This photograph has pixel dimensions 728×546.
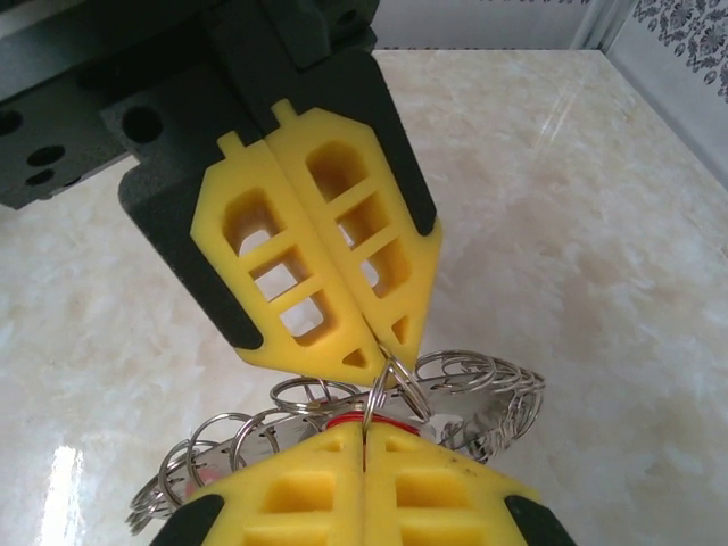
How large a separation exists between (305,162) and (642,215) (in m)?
0.443

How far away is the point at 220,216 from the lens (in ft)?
0.256

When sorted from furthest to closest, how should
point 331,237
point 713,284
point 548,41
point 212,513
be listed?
point 548,41, point 713,284, point 331,237, point 212,513

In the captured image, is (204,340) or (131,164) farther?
(131,164)

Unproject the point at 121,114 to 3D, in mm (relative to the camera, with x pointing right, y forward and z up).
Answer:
(-40, 72, 27)

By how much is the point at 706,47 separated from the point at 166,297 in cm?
63.6

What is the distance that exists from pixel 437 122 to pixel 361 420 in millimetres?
431

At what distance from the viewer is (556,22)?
633 millimetres

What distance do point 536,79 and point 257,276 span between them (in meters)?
0.573

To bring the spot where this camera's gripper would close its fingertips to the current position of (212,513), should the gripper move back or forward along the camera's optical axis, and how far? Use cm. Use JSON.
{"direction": "back", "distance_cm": 3.4}

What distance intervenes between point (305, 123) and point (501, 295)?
0.300 metres

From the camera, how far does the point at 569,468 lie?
28.1cm

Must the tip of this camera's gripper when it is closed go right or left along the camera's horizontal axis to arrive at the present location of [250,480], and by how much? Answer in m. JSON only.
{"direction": "left", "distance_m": 0.018}

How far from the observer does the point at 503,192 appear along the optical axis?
1.385 ft

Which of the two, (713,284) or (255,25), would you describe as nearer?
(255,25)

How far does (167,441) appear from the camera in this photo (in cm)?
26.3

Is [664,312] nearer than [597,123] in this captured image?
Yes

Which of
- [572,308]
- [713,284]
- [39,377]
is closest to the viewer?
[39,377]

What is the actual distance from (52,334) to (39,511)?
4.27 inches

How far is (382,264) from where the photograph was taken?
102 mm

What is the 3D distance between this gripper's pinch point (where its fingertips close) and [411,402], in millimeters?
14

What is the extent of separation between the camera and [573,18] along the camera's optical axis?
24.99 inches

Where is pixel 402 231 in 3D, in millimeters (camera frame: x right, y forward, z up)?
(8, 92, 10)

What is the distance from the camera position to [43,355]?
285 millimetres

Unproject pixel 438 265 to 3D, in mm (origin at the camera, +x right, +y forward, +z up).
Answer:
(60, 363, 10)

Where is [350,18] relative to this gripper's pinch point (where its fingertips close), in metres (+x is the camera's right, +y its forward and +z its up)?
(-0.004, 0.019, 0.101)

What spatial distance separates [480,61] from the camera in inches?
22.00
